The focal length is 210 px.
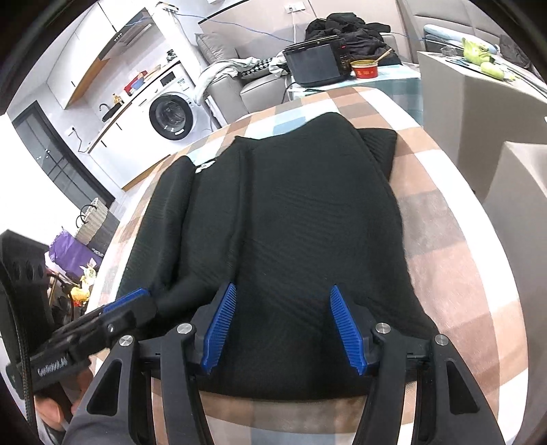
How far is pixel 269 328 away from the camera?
0.479 ft

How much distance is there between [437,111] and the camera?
48.5cm

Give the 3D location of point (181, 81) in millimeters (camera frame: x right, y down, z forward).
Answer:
(-954, -1449, 1435)

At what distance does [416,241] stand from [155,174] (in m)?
0.67

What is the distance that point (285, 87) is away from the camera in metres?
1.36

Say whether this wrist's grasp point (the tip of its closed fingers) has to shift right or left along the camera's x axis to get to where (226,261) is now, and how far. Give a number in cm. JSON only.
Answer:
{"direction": "left", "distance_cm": 5.1}

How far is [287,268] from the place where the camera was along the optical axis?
16.8 centimetres

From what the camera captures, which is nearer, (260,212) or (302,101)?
(260,212)

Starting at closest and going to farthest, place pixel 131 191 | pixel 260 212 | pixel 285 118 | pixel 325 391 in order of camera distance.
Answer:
pixel 325 391
pixel 260 212
pixel 285 118
pixel 131 191

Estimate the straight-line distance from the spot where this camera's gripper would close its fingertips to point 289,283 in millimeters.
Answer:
30

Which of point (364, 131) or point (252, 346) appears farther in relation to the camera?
point (364, 131)

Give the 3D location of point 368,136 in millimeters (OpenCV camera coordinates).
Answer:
(105, -120, 222)

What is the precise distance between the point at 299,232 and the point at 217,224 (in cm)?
9.2

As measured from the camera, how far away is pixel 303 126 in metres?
0.28

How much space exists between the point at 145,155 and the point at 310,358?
9.416ft

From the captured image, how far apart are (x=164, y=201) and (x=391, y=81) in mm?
963

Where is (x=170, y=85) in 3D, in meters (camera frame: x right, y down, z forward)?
(-1.078, -1.436, 1.442)

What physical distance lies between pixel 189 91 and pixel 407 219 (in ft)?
7.17

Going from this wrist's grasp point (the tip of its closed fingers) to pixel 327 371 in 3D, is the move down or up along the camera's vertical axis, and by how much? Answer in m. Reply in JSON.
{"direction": "down", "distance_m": 0.055}

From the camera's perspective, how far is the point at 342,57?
0.65m

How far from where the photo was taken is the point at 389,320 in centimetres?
11.1

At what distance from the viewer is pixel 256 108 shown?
4.992ft

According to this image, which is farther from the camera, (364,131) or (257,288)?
(364,131)

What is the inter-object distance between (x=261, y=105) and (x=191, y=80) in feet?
2.60

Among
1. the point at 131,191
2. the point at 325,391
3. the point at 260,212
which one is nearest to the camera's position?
the point at 325,391

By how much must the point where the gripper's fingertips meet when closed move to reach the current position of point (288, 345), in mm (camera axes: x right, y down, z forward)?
(4, 42, 6)

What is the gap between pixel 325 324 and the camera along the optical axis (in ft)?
0.44
